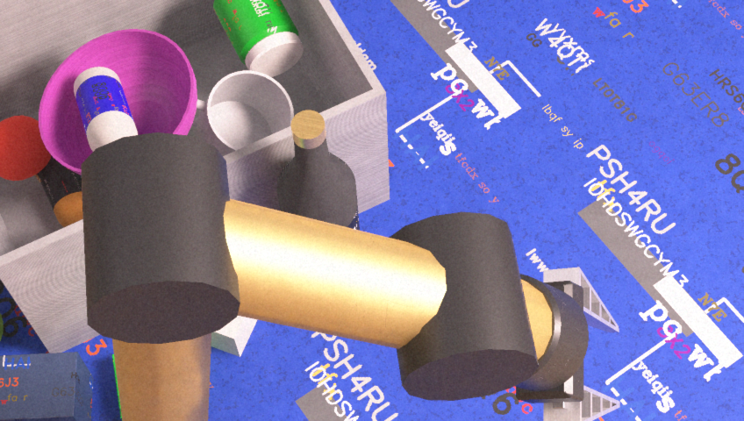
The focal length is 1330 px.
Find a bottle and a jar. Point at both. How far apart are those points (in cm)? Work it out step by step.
Bottle: pixel (103, 106), depth ≈ 129.6 cm
Jar: pixel (261, 34), depth ≈ 137.4 cm
Gap in the image plane ≈ 16.8 cm
Depth gap = 137.4 − 129.6 = 7.8 cm
Total distance = √(gap in the image plane² + depth gap²) = √(16.8² + 7.8²) = 18.5 cm
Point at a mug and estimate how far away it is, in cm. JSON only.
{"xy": [242, 111], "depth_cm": 146.7}
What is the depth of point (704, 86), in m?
1.533
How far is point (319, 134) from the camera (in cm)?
116.8
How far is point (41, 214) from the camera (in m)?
1.477
